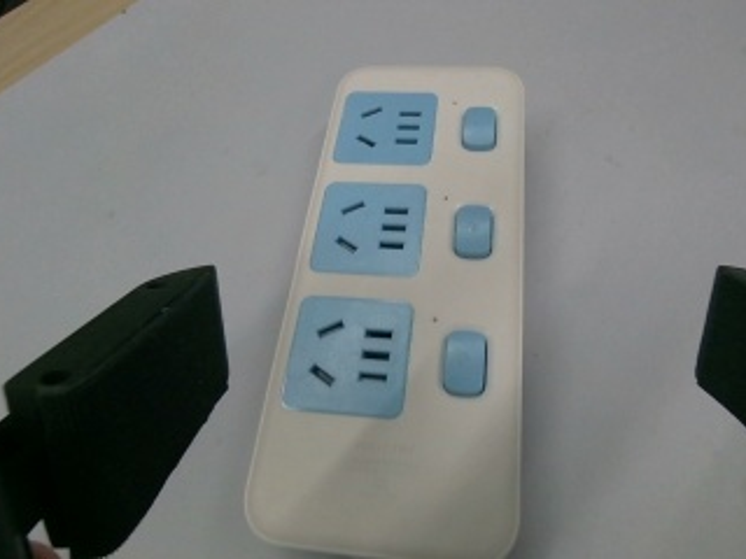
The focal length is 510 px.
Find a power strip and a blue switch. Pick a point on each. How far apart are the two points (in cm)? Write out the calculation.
Power strip: at (385, 476), depth ≈ 13.0 cm
Blue switch: at (462, 380), depth ≈ 13.8 cm
Offset in the image plane ≈ 3.1 cm
Depth offset = 13.8 - 13.0 = 0.8 cm
Total distance = sqrt(offset in the image plane^2 + depth offset^2) = sqrt(3.1^2 + 0.8^2) = 3.2 cm
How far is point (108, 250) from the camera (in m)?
0.20
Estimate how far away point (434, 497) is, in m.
0.13
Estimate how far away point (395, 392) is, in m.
0.14
